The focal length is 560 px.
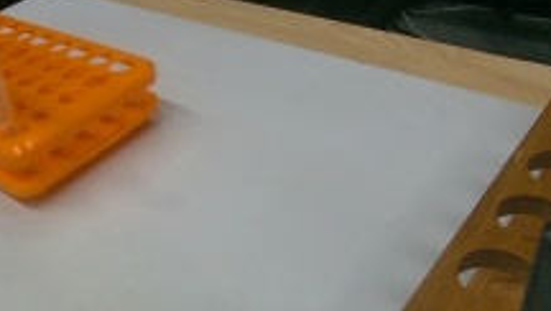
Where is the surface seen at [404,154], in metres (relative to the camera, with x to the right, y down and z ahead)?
(0.078, 0.000, 0.360)

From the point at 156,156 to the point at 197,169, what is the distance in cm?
3.2

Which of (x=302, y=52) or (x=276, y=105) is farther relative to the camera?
(x=302, y=52)

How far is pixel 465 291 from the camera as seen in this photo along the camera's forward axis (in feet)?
0.540

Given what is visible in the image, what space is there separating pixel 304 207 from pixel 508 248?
15.4 cm

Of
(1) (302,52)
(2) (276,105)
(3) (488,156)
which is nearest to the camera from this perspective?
(3) (488,156)

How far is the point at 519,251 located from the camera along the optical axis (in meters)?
0.176

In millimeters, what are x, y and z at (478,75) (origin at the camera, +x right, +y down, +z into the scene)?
(156, -61, 472)

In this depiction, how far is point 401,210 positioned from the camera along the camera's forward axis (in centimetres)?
31.8

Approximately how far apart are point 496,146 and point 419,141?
4.4 cm

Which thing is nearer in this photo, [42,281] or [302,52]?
[42,281]

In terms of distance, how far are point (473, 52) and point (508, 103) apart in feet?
0.372

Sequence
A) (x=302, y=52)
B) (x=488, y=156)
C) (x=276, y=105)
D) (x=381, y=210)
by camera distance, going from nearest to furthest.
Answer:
(x=381, y=210) < (x=488, y=156) < (x=276, y=105) < (x=302, y=52)

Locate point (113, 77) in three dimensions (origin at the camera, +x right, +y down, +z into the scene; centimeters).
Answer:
(-10.6, -5.1, 35.6)

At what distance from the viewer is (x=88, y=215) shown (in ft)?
1.050

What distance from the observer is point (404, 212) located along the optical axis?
316mm

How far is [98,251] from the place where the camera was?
29.6cm

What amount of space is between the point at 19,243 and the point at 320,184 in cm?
18.1

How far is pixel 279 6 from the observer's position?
1.645 meters

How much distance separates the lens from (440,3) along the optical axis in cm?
204.0

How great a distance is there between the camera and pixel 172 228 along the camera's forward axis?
309 millimetres

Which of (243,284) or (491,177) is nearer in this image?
(243,284)

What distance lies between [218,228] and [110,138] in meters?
0.103
